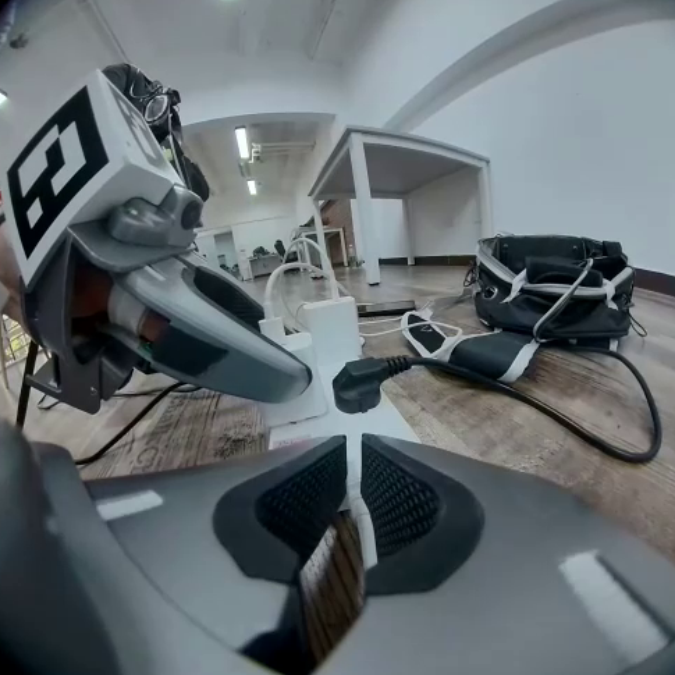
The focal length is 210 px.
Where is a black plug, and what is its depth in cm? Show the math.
Position in the image: (355, 386)
Edge pixels: (367, 358), (377, 405)
Apparent size = √((377 - 367)² + (405 - 358)²) = 48 px
True size ≈ 3.6 cm
Depth = focal length × true size / apparent size = 210 × 3.6 / 48 = 15.8 cm
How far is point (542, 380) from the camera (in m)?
0.18
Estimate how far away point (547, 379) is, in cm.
17.7
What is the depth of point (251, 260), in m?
5.58
